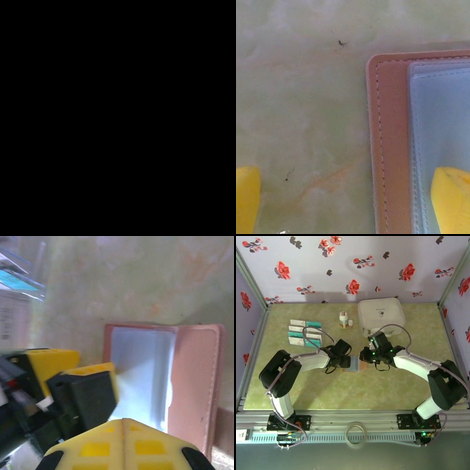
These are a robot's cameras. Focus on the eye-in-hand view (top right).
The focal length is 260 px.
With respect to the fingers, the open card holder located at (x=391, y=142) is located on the right.
